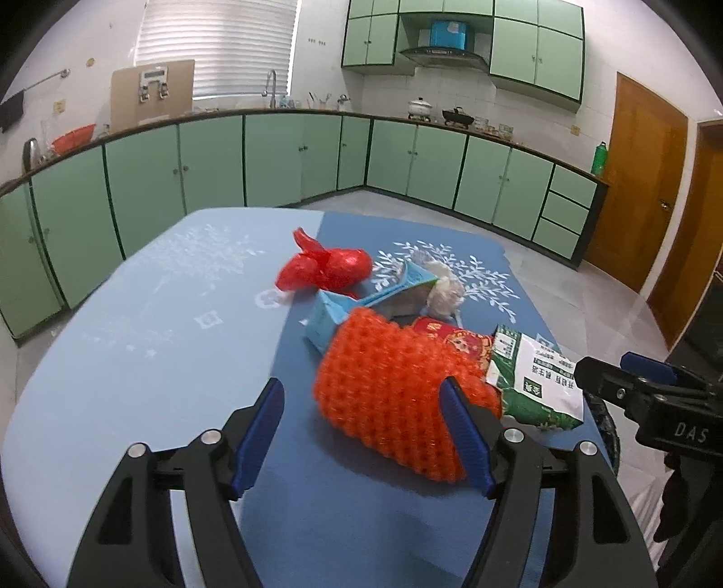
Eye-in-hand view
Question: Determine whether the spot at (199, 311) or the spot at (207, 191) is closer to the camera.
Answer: spot at (199, 311)

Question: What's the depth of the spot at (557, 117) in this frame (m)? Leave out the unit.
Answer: 1.55

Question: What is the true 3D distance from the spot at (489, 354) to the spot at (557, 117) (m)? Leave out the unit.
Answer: 2.78

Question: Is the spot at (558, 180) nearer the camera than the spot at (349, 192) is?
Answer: Yes.

